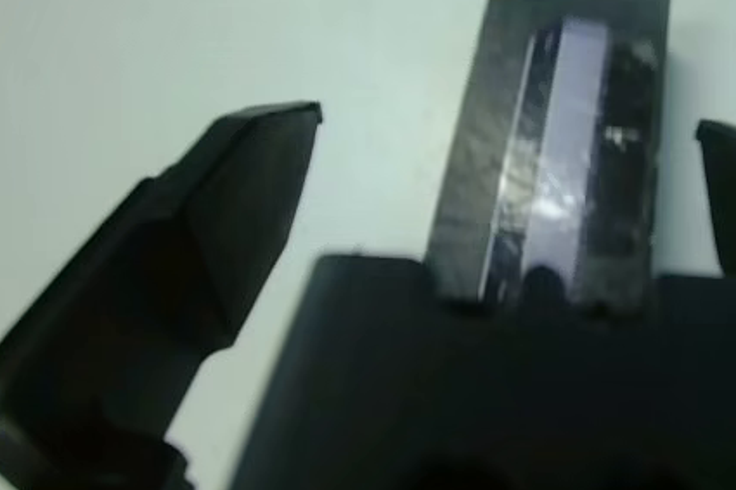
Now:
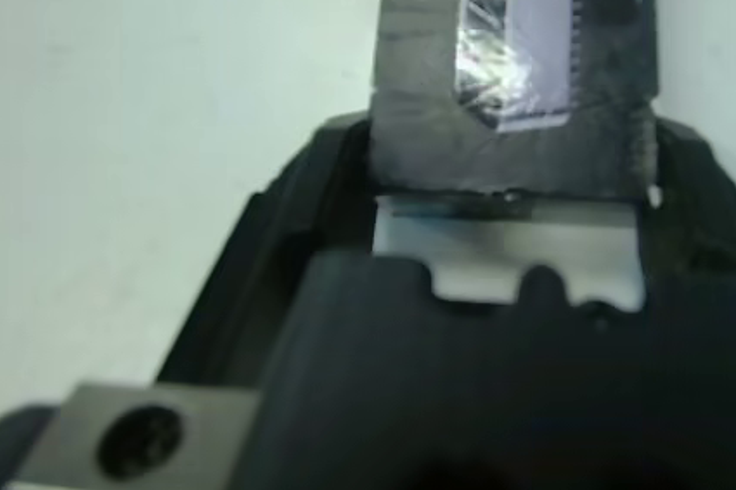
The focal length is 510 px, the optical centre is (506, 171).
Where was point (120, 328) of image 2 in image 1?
hidden
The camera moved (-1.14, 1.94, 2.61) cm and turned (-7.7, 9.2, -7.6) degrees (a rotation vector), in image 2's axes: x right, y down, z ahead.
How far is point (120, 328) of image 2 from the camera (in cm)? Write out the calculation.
Match in image 1: hidden, so can't triangulate
Estimated depth ≈ 11.5 cm
